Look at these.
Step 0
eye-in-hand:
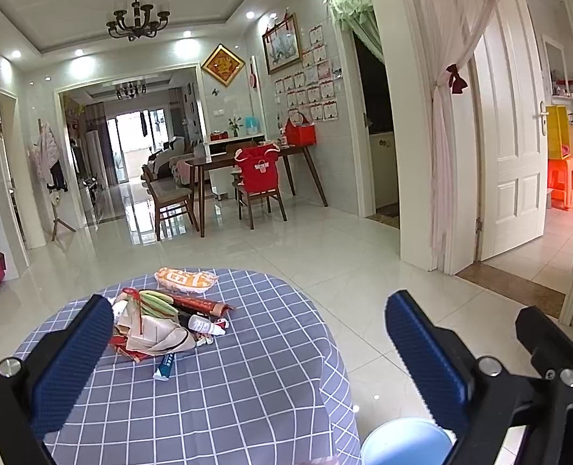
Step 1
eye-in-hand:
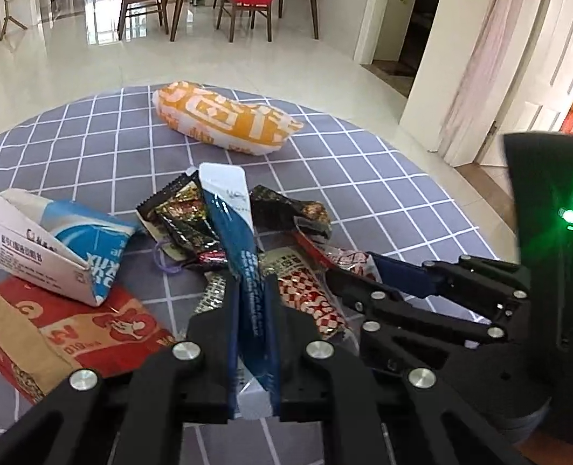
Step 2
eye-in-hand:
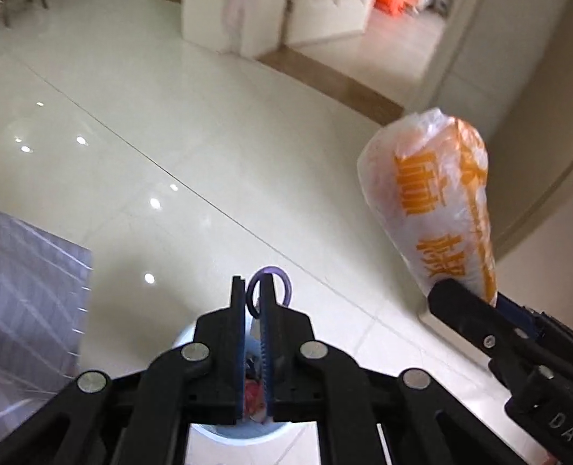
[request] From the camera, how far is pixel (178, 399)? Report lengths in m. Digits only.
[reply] 0.06
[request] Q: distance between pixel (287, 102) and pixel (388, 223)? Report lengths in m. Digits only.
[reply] 1.33
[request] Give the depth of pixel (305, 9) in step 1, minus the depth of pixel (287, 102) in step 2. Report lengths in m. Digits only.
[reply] 1.48
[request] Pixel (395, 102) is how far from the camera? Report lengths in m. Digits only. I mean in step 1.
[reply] 2.13
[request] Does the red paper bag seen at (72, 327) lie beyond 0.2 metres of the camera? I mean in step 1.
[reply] no
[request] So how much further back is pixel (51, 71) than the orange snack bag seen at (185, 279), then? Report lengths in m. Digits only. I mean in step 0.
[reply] 2.79
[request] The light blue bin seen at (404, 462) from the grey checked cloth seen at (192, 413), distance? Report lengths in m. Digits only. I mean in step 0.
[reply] 0.78
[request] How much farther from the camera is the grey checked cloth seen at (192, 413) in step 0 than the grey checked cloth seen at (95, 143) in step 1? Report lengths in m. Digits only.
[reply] 0.08
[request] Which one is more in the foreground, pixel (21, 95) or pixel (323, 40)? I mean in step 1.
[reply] pixel (21, 95)
